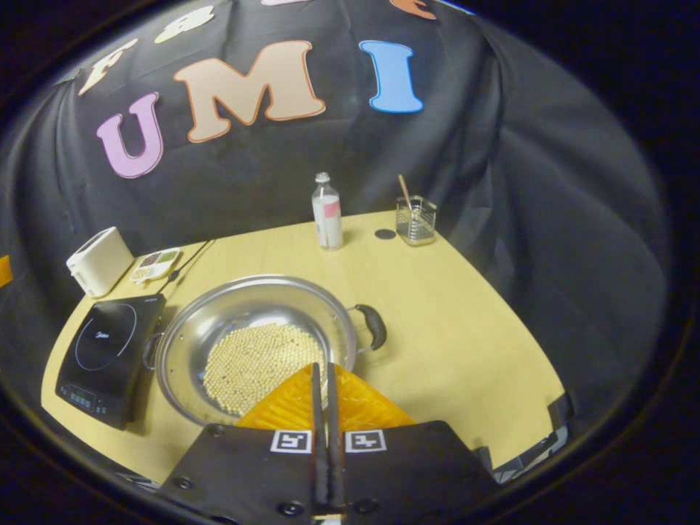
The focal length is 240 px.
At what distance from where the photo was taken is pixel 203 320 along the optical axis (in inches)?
12.46

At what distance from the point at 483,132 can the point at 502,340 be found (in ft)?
2.290

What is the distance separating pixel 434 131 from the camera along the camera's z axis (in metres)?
0.558

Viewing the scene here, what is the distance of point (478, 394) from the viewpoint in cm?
24.3

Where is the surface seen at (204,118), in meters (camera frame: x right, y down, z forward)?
(-0.360, -0.438, 0.412)

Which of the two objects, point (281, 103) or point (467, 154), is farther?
point (467, 154)

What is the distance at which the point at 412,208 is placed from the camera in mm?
561

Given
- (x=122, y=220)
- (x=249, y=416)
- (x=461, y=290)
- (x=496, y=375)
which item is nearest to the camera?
(x=249, y=416)

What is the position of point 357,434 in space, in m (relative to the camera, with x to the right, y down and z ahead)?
(0.006, 0.070, 0.063)

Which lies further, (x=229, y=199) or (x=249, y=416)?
(x=229, y=199)

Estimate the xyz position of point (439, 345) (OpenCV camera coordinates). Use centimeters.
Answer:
(14.2, 14.2, 32.4)

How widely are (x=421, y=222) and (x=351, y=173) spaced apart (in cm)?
26.3

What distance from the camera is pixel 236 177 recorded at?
560mm

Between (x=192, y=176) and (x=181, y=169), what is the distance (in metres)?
0.043

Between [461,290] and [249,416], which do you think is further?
[461,290]

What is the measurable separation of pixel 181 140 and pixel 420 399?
0.819 m

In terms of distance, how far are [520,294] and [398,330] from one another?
2.368ft

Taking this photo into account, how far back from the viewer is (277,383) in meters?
0.277

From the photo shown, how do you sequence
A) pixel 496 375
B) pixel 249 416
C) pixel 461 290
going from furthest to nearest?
1. pixel 461 290
2. pixel 496 375
3. pixel 249 416

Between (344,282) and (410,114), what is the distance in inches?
21.81

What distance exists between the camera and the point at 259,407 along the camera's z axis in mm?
82

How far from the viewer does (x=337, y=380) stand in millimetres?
115

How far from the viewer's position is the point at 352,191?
66.3 cm
